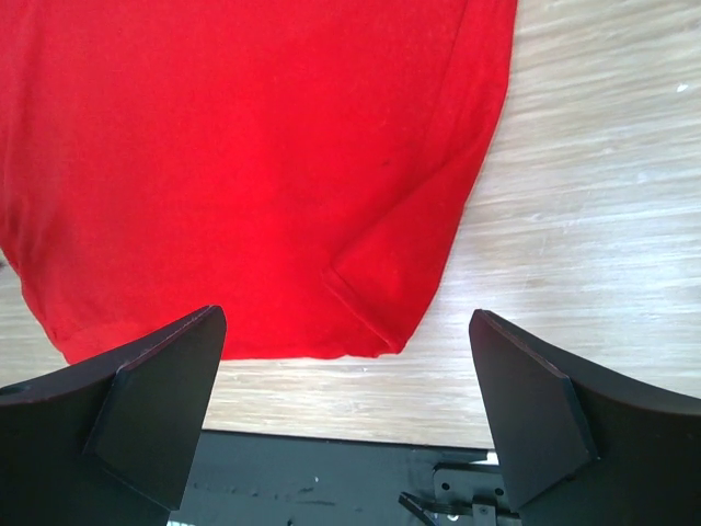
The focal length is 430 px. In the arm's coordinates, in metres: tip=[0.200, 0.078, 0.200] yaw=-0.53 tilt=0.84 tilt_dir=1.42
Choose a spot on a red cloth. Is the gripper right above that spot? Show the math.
Red cloth: at (268, 161)
Where the gripper would land: (443, 261)
Error right in the image: about -0.147 m
Error up in the image: about 0.079 m
Image right, in the arm's axes = (cos(yaw), sin(yaw)) = (cos(-0.53), sin(-0.53)) = (0.863, -0.506)
Image up, in the arm's axes = (-sin(yaw), cos(yaw)) = (0.506, 0.863)
Move = error right * image right + error up * image up = -0.147 * (0.863, -0.506) + 0.079 * (0.506, 0.863) = (-0.087, 0.143) m
Goal = tip + move = (0.200, 0.078) + (-0.087, 0.143) = (0.113, 0.221) m
Length of the move = sqrt((-0.087)^2 + 0.143^2) = 0.167 m
Lined up (within 0.02 m)? 0.167 >= 0.02, so no
